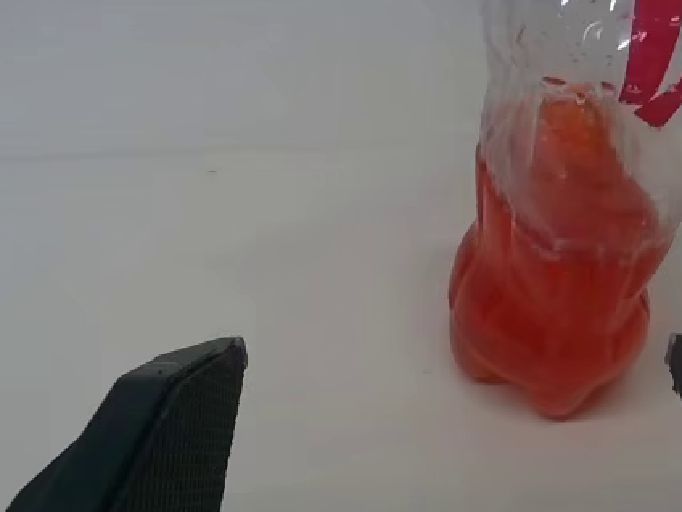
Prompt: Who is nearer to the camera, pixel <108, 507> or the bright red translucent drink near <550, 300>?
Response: pixel <108, 507>

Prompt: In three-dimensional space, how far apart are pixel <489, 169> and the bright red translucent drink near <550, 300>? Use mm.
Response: about 37 millimetres

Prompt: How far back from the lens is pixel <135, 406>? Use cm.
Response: about 7.3 centimetres

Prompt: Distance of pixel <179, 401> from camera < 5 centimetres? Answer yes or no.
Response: no

